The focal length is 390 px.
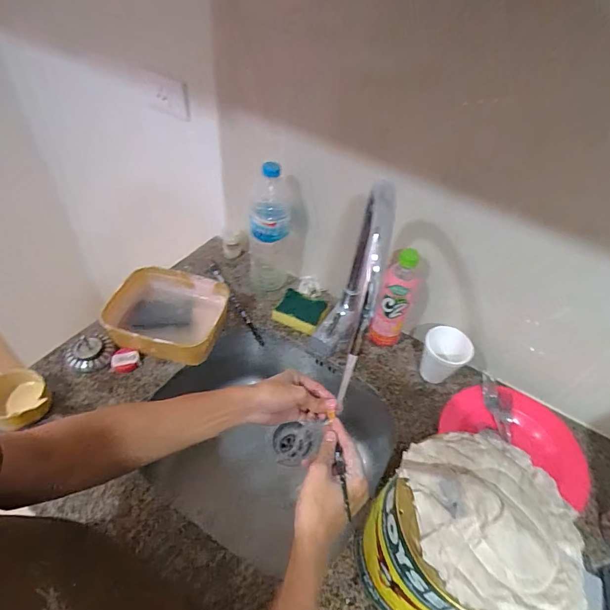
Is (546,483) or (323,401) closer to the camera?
(546,483)

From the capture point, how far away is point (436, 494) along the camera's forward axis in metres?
0.375

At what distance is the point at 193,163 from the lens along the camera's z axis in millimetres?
929

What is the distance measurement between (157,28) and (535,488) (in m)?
0.818

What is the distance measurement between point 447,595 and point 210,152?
868mm

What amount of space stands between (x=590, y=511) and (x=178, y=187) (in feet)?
3.482

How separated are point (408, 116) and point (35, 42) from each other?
85.6 centimetres

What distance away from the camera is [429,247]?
2.156 ft

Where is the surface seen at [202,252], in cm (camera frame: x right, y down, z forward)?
(-23.7, -12.1, 91.2)

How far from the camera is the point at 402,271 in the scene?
0.643 metres

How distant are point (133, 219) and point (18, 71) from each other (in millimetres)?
414

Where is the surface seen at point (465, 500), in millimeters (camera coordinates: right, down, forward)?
(148, 180, 362)

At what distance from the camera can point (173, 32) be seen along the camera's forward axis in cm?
62.5

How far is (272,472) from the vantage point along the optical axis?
30.23 inches

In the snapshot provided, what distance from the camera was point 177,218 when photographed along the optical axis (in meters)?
1.108

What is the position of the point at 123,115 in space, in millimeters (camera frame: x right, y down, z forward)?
(-407, -425, 887)

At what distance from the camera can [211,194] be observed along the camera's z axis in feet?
3.301

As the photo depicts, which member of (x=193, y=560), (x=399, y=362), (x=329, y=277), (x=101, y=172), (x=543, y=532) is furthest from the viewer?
(x=101, y=172)

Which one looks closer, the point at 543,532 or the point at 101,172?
the point at 543,532

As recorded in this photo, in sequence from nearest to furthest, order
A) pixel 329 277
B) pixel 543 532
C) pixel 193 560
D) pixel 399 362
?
pixel 543 532
pixel 193 560
pixel 399 362
pixel 329 277

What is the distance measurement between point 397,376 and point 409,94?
0.595 m

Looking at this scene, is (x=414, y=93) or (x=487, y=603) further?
(x=414, y=93)

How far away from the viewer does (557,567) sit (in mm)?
348
